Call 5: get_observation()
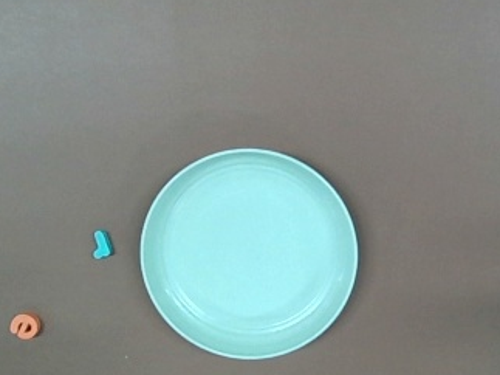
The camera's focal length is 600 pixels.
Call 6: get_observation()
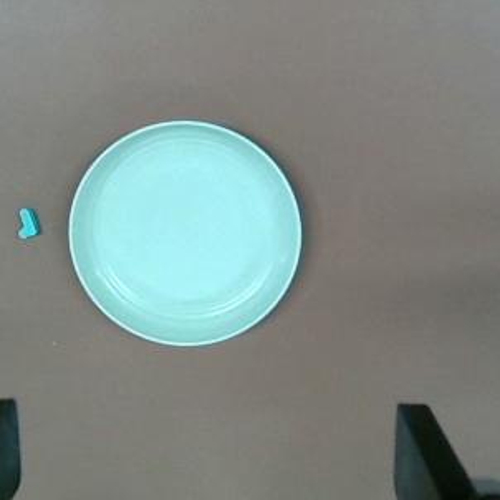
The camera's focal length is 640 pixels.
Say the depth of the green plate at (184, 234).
57.0 centimeters or so.

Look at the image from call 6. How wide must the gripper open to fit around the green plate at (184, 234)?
The green plate at (184, 234): about 20.0 centimeters.

